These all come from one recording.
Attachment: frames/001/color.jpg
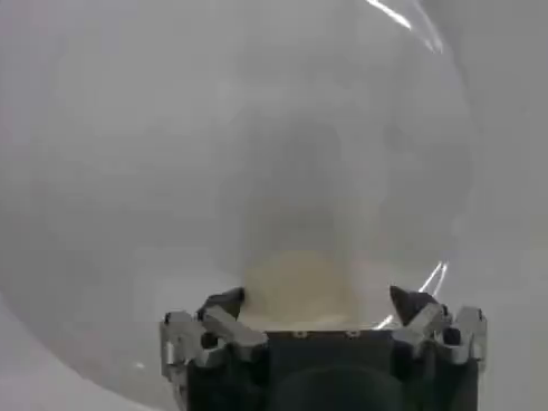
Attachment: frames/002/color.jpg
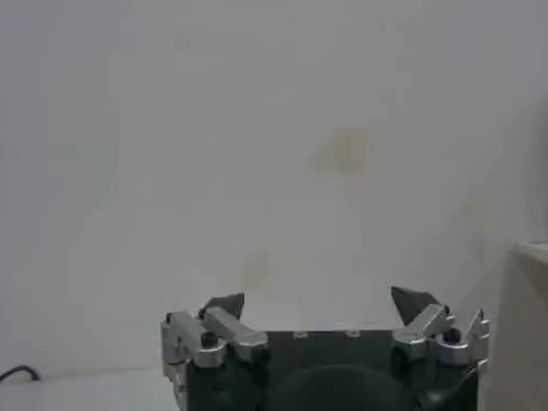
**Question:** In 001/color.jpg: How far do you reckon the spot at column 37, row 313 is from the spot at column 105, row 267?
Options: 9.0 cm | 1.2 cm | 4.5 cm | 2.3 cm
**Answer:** 4.5 cm

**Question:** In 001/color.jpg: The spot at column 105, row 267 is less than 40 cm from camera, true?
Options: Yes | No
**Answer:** Yes

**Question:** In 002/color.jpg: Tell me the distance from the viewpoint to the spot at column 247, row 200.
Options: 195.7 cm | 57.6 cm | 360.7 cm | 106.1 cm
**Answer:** 57.6 cm

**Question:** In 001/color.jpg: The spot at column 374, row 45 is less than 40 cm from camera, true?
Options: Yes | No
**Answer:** Yes

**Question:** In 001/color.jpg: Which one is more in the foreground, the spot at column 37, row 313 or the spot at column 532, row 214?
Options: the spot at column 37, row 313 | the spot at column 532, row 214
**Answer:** the spot at column 37, row 313

